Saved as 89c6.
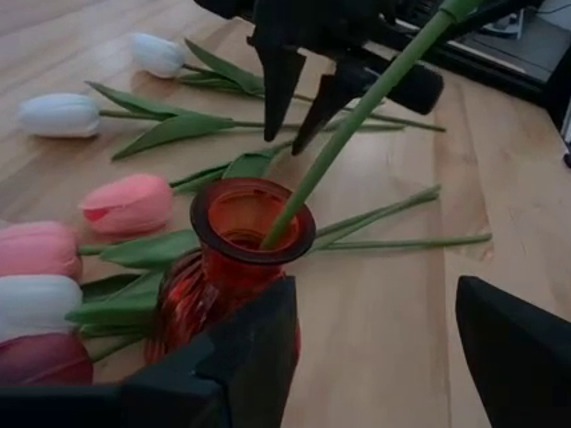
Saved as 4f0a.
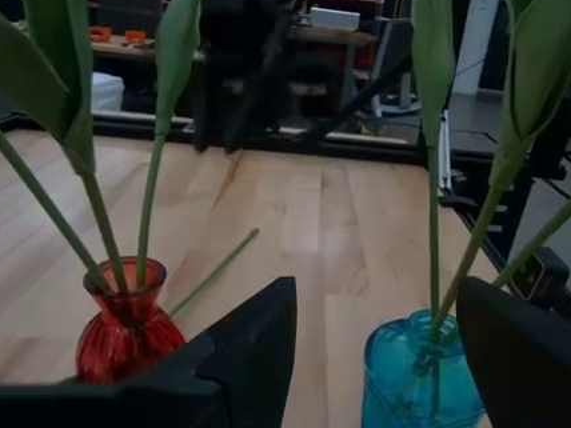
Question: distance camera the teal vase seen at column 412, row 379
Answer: I'd say 202mm.

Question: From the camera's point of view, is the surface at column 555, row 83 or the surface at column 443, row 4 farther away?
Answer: The surface at column 443, row 4 sits farther back.

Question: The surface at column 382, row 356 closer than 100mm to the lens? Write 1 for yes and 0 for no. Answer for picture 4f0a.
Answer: 0

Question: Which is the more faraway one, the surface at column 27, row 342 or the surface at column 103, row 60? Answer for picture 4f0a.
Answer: The surface at column 103, row 60, by depth.

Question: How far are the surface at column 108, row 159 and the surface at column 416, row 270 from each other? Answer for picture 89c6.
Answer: It comes to 225mm.

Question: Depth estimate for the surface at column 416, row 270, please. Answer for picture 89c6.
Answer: 294mm, roughly.

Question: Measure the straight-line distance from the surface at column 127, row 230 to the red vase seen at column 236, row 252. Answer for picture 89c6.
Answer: It's about 152mm.

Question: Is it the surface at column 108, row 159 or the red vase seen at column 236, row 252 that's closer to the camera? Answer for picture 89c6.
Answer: That would be the red vase seen at column 236, row 252.

